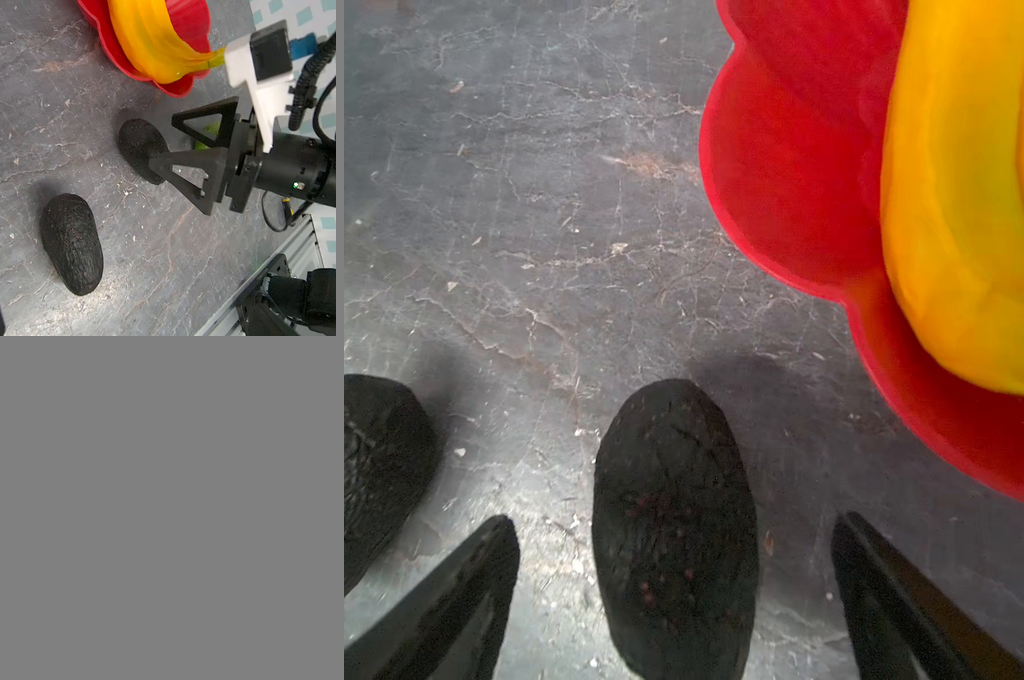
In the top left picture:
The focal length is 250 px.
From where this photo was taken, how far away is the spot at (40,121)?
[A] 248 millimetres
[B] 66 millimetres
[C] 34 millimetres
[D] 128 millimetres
[A] 248 millimetres
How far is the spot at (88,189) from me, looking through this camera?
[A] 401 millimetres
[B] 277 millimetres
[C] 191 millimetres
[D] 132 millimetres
[B] 277 millimetres
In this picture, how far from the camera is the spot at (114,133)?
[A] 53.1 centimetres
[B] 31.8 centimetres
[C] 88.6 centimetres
[B] 31.8 centimetres
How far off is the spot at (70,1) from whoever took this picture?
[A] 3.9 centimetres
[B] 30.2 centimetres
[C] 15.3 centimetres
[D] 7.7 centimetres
[B] 30.2 centimetres
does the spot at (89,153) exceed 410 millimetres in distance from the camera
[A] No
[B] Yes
[A] No
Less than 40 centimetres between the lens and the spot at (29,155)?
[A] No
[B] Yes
[B] Yes
